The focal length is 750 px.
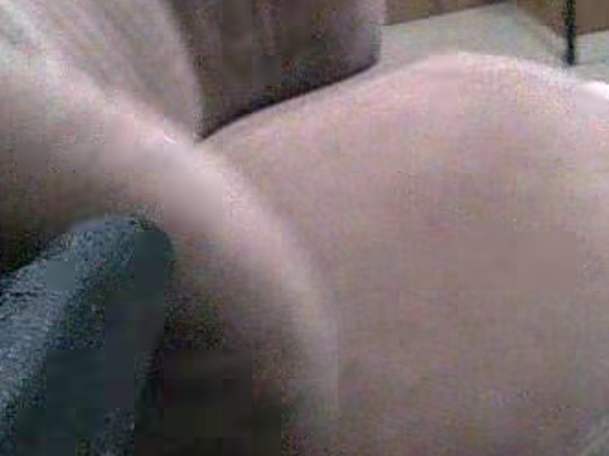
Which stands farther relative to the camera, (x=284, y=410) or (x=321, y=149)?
(x=321, y=149)

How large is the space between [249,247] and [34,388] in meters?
0.29

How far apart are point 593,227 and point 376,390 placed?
0.703 ft

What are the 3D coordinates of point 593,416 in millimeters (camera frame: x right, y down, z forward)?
(175, 114, 453)

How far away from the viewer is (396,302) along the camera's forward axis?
53.0 centimetres

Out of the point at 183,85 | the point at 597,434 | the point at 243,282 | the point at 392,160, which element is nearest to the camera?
the point at 243,282

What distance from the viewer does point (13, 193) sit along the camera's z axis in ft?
1.13

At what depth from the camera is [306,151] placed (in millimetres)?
767

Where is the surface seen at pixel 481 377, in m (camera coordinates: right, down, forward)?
(0.110, 0.094, 0.471)

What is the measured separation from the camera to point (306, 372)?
0.38 m

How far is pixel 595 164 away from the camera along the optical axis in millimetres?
632

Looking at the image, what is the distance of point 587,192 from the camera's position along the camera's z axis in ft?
1.95

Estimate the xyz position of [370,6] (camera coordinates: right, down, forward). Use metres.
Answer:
(0.088, -0.296, 1.000)

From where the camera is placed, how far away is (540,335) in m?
0.49

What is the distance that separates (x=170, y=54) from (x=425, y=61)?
12.54 inches

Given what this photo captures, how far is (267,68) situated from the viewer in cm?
95.0

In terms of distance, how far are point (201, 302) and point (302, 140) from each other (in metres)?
0.47

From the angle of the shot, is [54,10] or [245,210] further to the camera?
[54,10]

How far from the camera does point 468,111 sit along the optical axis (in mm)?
754

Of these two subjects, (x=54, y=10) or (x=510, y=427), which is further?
(x=54, y=10)

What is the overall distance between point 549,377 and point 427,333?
8.2 centimetres

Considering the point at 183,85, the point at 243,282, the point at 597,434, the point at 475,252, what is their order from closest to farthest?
the point at 243,282 < the point at 597,434 < the point at 475,252 < the point at 183,85

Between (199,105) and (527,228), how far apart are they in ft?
1.58
